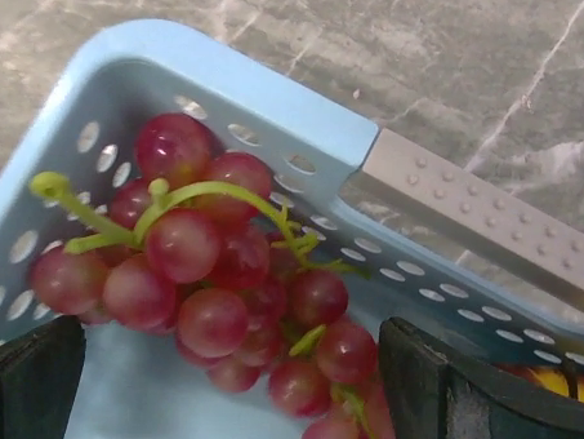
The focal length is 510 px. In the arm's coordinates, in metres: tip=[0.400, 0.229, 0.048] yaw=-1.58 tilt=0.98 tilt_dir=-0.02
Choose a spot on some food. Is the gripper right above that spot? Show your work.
Food: at (181, 261)
Where the gripper would land: (239, 322)
Error right in the picture ≈ -0.013 m
Error up in the picture ≈ 0.014 m
Picture right, in the arm's axes = (cos(yaw), sin(yaw)) = (cos(-1.58), sin(-1.58)) = (-0.009, -1.000)
Picture up, in the arm's axes = (-sin(yaw), cos(yaw)) = (1.000, -0.009)
Move = error right × picture right + error up × picture up = -0.013 × (-0.009, -1.000) + 0.014 × (1.000, -0.009) = (0.014, 0.013) m
New position = tip + move = (0.400, 0.229) + (0.014, 0.013) = (0.414, 0.242) m
Distance to move = √(0.014² + 0.013²) = 0.019 m
Lined up (within 0.02 m)? 0.019 < 0.02, so yes
